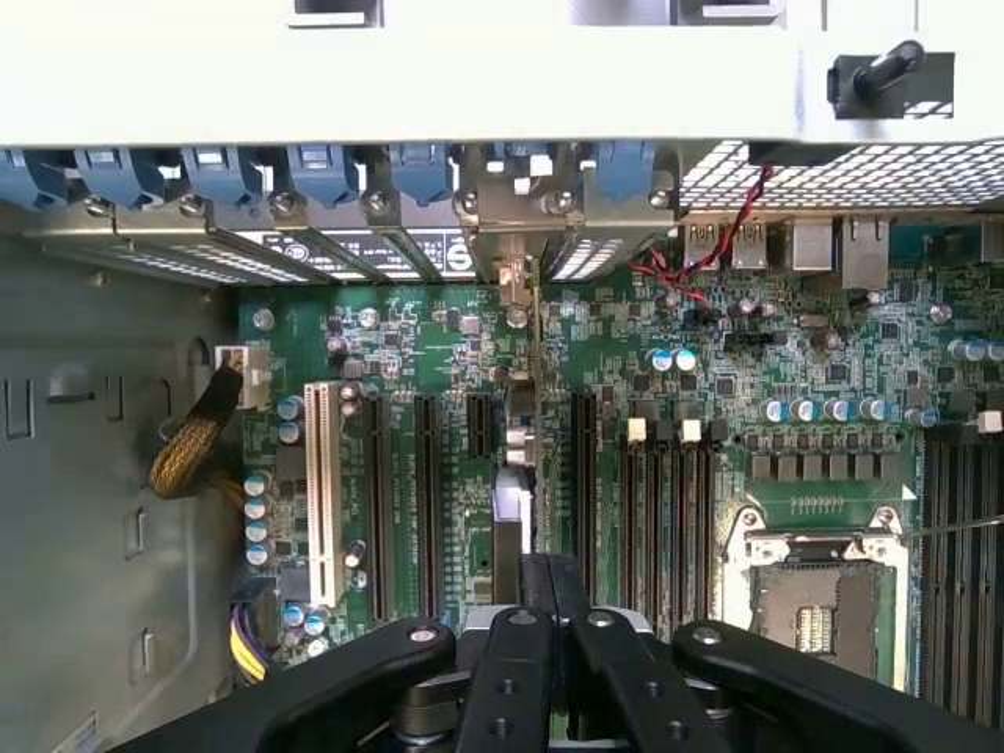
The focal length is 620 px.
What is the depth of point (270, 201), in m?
0.133
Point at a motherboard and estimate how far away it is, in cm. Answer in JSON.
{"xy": [727, 447], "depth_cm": 24.7}
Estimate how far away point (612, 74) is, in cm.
9.1
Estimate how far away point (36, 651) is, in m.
0.147
